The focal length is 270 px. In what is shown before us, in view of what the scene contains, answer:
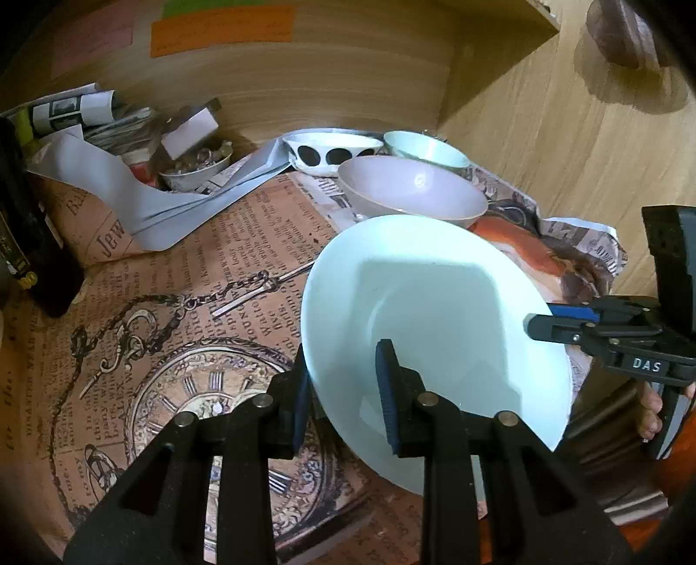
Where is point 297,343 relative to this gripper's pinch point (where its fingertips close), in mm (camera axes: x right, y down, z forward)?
(-31, 7, 39)

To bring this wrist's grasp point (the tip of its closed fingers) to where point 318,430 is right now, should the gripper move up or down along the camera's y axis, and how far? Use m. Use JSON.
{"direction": "down", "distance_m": 0.048}

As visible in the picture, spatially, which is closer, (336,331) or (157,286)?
(336,331)

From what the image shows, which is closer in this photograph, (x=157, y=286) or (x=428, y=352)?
(x=428, y=352)

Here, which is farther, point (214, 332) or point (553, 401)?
point (214, 332)

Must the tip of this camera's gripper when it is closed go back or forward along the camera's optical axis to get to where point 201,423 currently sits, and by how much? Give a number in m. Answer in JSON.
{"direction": "back", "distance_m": 0.064}

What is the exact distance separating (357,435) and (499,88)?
50.2 centimetres

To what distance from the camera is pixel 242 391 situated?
13.9 centimetres

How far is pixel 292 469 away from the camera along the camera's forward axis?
112 millimetres

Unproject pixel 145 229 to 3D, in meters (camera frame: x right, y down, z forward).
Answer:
(-0.206, -0.052, 0.212)

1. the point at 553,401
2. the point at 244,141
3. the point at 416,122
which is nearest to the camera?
the point at 553,401

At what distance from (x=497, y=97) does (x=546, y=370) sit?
42.7cm

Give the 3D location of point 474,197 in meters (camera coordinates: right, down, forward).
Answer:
(0.139, -0.090, 0.254)

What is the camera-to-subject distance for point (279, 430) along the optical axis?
0.224 ft

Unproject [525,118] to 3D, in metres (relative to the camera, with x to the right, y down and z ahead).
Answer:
(0.280, -0.253, 0.287)

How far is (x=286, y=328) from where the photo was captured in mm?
177

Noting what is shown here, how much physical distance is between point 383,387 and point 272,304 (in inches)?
4.69

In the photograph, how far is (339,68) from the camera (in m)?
0.314

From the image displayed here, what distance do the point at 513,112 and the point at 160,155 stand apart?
511 millimetres

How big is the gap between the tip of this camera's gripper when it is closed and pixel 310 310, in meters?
0.029

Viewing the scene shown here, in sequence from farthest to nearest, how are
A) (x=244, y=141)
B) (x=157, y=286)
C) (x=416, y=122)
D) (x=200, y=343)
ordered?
1. (x=416, y=122)
2. (x=244, y=141)
3. (x=157, y=286)
4. (x=200, y=343)

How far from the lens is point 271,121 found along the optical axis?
34.1cm

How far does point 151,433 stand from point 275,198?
26.6 cm

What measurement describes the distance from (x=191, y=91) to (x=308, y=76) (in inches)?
6.83

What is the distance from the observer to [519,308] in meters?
0.167

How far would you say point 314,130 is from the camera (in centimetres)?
38.0

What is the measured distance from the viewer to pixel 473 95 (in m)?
0.354
